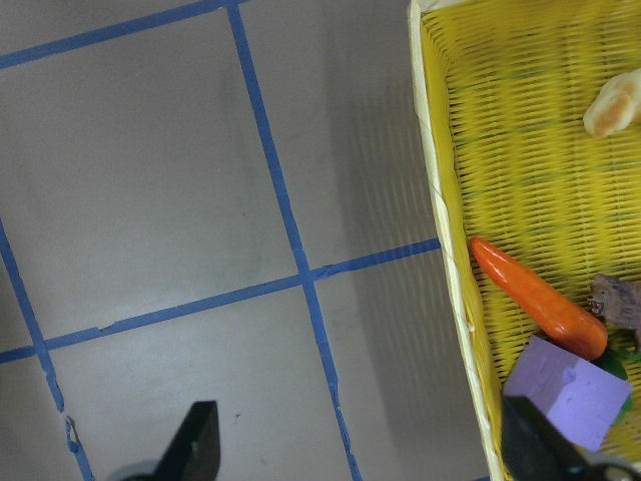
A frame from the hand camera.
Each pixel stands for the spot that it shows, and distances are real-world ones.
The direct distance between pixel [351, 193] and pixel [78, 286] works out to 25.0 cm.
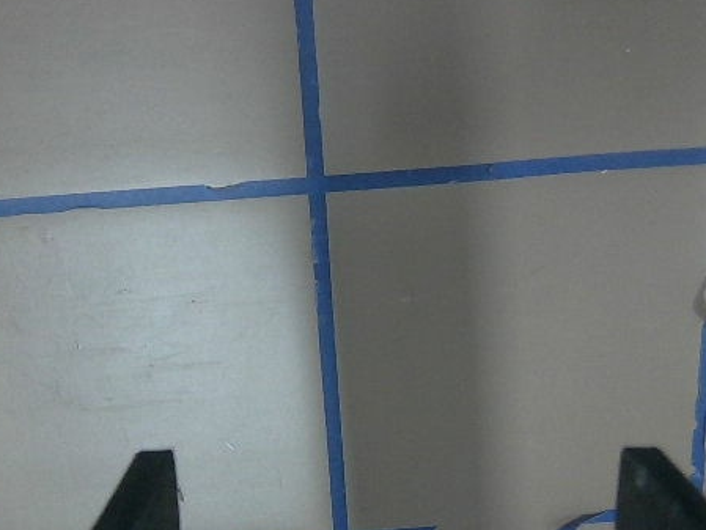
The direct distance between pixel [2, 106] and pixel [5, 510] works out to 25.2 cm.
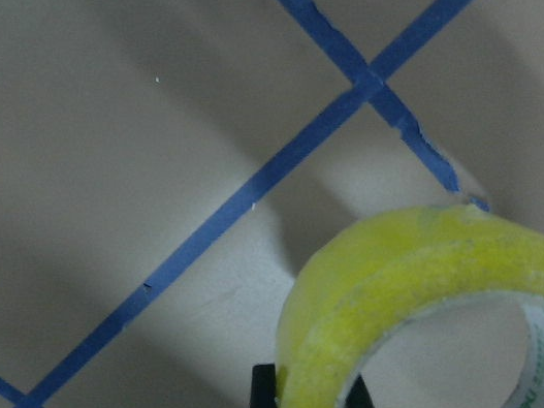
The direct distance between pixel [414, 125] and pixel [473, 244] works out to 9.3 cm.
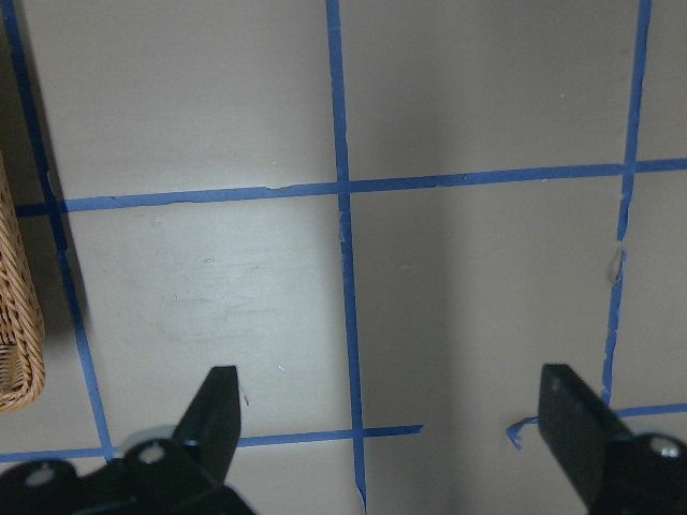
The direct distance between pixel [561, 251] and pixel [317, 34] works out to 26.9 cm.
